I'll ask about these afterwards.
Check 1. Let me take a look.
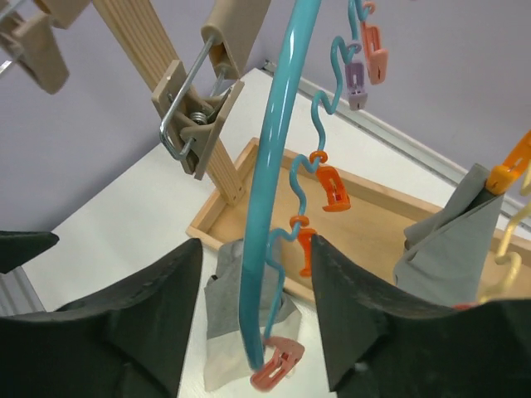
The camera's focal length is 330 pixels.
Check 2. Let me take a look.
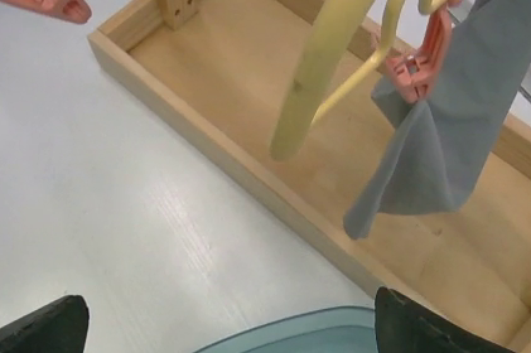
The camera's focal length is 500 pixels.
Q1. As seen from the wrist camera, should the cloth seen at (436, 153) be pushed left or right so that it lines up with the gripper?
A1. left

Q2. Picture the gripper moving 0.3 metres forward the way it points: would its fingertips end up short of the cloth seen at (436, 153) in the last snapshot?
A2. No.

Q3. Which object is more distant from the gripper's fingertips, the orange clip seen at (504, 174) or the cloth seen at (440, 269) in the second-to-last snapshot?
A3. cloth

